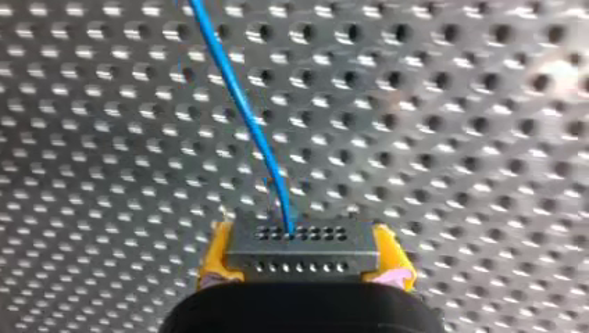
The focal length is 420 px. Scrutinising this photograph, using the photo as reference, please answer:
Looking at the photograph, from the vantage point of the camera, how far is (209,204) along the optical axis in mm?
243

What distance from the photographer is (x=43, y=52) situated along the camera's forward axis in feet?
0.709

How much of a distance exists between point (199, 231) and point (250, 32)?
0.405 feet

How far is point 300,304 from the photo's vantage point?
80 mm

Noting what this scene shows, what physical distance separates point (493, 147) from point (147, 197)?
189 millimetres

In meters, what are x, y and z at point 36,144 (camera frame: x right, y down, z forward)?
(-0.151, -0.019, 0.245)

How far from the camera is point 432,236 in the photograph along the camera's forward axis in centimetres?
22.5

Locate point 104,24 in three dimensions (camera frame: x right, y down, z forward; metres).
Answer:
(-0.091, -0.074, 0.201)

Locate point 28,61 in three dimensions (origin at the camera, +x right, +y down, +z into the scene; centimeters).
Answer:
(-14.0, -6.1, 21.9)

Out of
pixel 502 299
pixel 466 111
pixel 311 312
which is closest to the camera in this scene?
pixel 311 312

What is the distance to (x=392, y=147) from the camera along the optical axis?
0.204 m

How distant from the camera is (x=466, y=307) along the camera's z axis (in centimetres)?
24.5

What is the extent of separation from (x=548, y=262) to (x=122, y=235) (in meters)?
0.247

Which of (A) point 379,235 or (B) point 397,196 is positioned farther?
(B) point 397,196

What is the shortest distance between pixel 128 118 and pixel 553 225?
22.4cm

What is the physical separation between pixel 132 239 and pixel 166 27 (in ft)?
0.454

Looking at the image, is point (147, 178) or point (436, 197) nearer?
point (436, 197)

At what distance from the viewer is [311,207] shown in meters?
0.230

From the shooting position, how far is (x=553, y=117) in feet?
0.600

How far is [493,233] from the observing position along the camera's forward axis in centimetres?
21.7

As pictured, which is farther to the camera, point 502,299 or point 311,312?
point 502,299

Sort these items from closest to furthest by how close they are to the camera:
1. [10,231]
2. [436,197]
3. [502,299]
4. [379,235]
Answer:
[379,235], [436,197], [502,299], [10,231]

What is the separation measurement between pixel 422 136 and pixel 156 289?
0.204m
